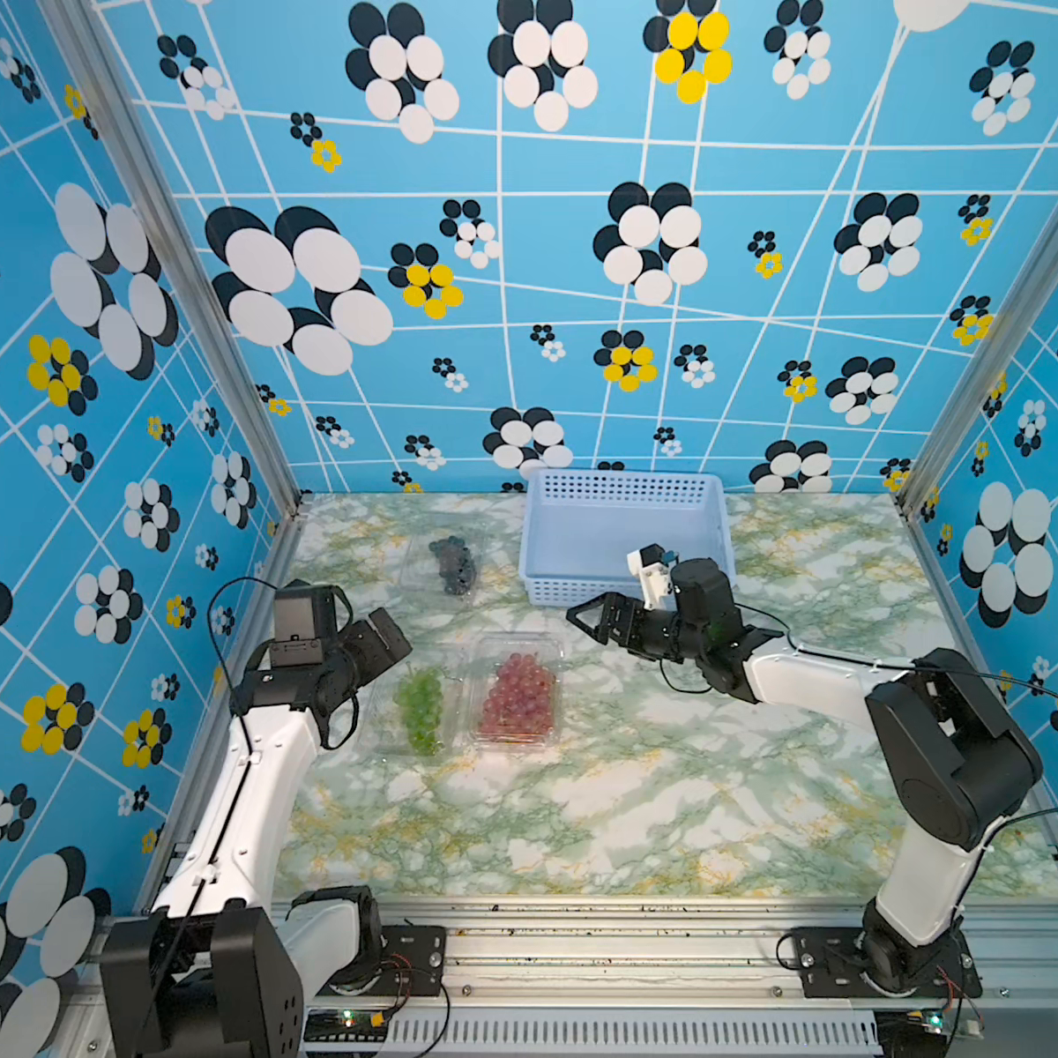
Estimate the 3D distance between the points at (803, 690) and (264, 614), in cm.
87.0
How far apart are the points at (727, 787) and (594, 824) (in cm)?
19.0
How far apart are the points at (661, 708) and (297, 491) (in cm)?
80.3
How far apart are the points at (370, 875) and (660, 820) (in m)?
0.378
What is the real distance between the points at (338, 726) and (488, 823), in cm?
27.1
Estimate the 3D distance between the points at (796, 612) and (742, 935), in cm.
49.2
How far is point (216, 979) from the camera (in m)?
0.392
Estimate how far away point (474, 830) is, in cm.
85.0
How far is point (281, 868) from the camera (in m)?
0.822
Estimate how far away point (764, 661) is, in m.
0.674
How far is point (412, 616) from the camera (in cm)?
106.5
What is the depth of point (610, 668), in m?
1.000
